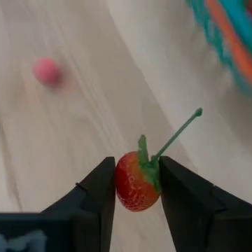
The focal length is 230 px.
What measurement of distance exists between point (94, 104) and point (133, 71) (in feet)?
0.180

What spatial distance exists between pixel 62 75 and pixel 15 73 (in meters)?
0.074

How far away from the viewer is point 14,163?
0.850 feet

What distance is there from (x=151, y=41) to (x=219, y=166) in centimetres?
14.4

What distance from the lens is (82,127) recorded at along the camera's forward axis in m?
0.245

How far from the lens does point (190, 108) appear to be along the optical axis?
0.216 meters

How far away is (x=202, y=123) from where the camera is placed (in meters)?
0.209

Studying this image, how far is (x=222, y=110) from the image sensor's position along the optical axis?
20.7 cm

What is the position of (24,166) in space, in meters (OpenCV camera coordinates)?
(-0.116, 0.046, 0.254)

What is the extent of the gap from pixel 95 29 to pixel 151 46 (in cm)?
7.7

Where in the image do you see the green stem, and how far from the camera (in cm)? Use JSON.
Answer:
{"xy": [176, 133], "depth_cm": 21.0}

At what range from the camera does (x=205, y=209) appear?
0.201ft

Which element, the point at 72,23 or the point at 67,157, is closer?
the point at 67,157

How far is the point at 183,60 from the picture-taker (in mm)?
230

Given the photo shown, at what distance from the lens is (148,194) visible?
0.090 metres

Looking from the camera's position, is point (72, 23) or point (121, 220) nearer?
point (121, 220)

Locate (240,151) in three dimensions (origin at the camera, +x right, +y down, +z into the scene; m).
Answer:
(0.096, 0.021, 0.195)

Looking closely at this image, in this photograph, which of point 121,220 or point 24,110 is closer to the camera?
point 121,220

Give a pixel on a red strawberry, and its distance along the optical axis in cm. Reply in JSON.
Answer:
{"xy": [134, 183], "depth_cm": 8.9}
